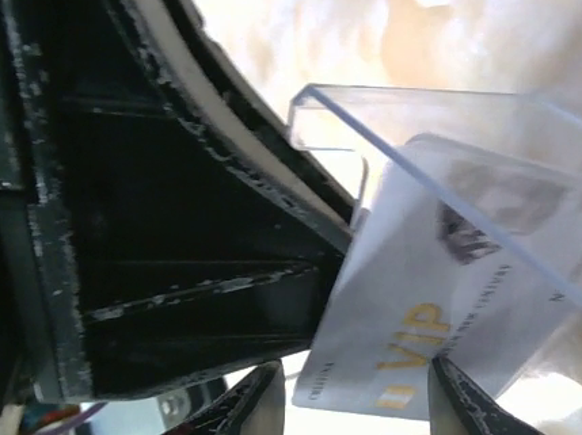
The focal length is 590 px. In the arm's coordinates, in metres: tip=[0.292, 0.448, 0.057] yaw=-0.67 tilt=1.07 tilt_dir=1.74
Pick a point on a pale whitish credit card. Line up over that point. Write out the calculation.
Pale whitish credit card: pixel (437, 293)
Spot straight below the gripper: (356, 370)
Error right in the image ≈ 0.021 m
Error up in the image ≈ 0.023 m
Image right, in the arm's axes = (cos(yaw), sin(yaw)) = (cos(-0.67), sin(-0.67)) = (0.784, -0.621)
Image up, in the arm's axes = (-sin(yaw), cos(yaw)) = (0.621, 0.784)
Move = error right * image right + error up * image up = 0.021 * (0.784, -0.621) + 0.023 * (0.621, 0.784) = (0.031, 0.005) m
Goal = tip + move = (0.292, 0.448) + (0.031, 0.005) = (0.323, 0.453) m
Length of the move = sqrt(0.031^2 + 0.005^2) = 0.031 m
Already lined up (within 0.02 m)? 0.031 >= 0.02, so no
